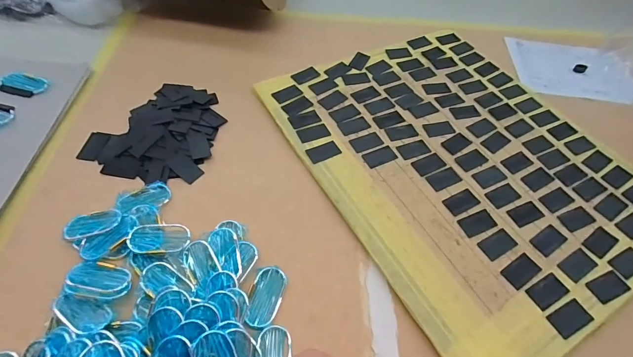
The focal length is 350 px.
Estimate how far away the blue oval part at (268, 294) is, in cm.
33.7
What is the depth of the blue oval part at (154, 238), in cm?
36.1
